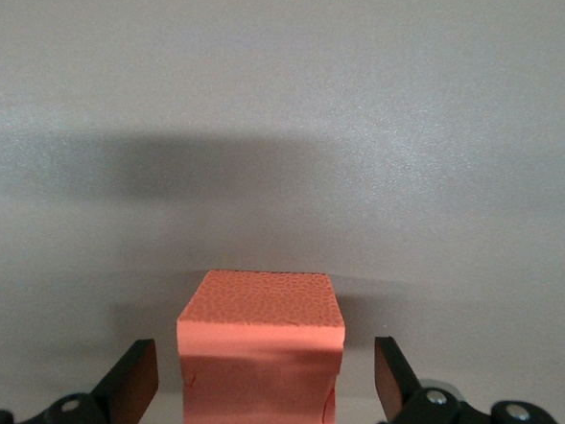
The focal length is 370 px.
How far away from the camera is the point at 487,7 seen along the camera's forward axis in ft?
0.544

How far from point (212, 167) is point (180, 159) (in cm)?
1.5

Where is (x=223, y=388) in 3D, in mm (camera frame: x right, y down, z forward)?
(-21, 63, 134)

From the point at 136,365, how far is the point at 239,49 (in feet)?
0.455

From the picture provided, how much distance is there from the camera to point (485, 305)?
184 mm

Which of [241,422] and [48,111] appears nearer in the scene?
[241,422]

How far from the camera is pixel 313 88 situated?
17.2cm

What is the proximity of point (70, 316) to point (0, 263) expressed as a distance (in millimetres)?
43

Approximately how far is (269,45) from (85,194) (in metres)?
0.113

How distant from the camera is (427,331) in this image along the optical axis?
0.187 meters

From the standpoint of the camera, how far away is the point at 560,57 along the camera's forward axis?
168 mm

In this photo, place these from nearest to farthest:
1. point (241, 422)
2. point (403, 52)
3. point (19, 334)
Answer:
point (241, 422) < point (403, 52) < point (19, 334)

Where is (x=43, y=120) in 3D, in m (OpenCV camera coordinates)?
(-0.113, -0.044, 0.177)

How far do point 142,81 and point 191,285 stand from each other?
3.96 inches

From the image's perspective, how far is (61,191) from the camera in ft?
0.594

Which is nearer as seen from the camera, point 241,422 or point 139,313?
point 241,422

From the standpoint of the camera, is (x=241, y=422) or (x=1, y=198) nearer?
(x=241, y=422)

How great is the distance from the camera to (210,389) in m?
0.134

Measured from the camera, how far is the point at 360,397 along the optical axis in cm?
19.2

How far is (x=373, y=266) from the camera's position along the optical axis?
183mm

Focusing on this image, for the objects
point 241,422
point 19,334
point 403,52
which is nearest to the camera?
point 241,422

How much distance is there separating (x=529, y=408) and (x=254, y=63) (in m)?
0.162

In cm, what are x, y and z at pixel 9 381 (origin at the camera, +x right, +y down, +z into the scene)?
(-14.2, 8.8, 19.5)
